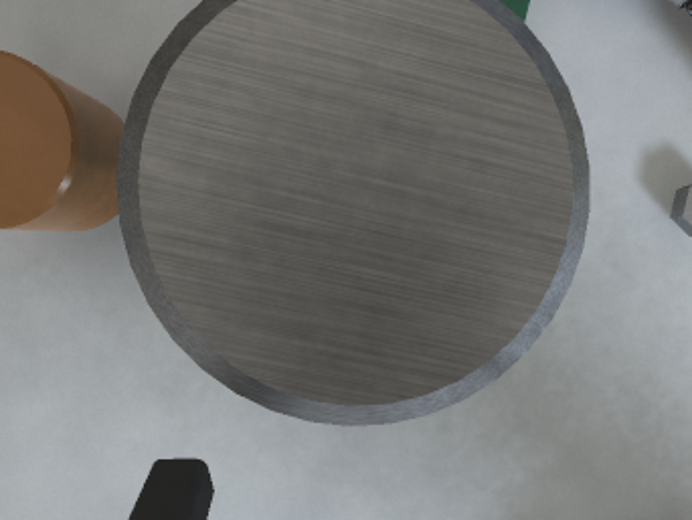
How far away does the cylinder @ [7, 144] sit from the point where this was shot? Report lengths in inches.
6.3 inches
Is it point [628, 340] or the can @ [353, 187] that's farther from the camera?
point [628, 340]
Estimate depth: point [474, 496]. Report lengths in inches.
8.5 inches
